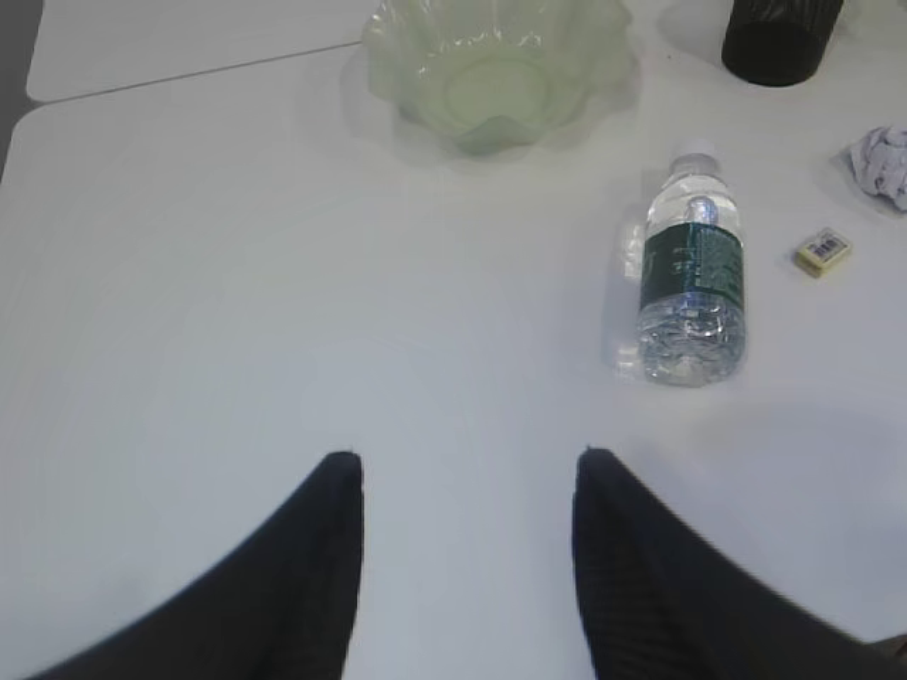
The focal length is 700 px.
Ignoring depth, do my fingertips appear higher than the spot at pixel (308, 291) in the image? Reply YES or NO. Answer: NO.
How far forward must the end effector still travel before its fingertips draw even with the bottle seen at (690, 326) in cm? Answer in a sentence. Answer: The forward offset of the bottle from the gripper's fingertips along the approach axis is 26.6 cm.
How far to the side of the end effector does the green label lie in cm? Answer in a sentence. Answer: I need to move sideways to line up with the green label, and the move is 13.5 cm right.
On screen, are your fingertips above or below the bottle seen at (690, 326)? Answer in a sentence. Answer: The fingertips appear below the bottle seen at (690, 326) in the picture.
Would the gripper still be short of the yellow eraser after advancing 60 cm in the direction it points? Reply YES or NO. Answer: NO.
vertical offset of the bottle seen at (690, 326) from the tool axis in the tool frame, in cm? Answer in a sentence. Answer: The gripper's vertical error to the bottle seen at (690, 326), expressed in its own frame, is 7.4 cm down.
